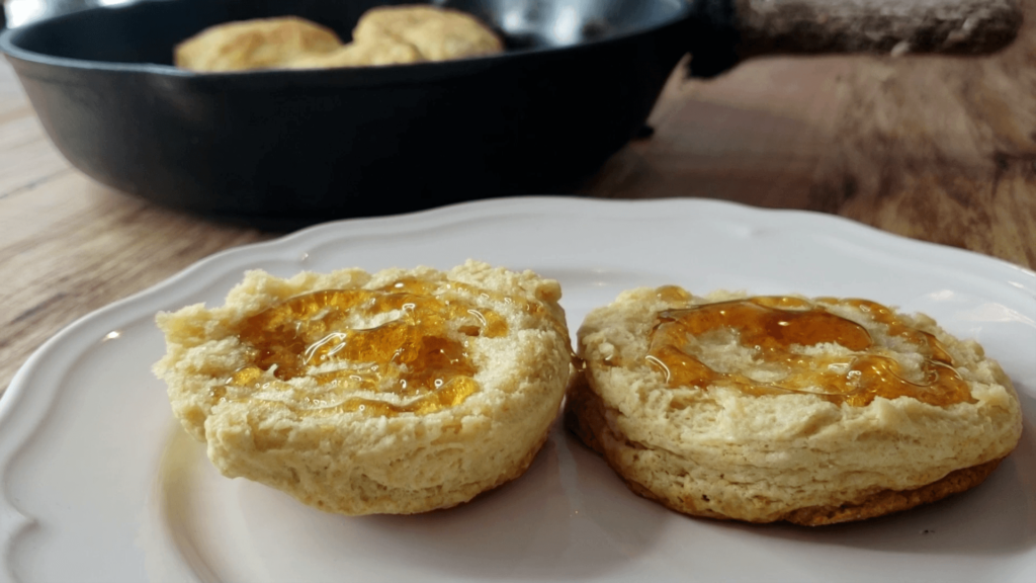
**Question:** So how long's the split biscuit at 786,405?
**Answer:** 72 millimeters.

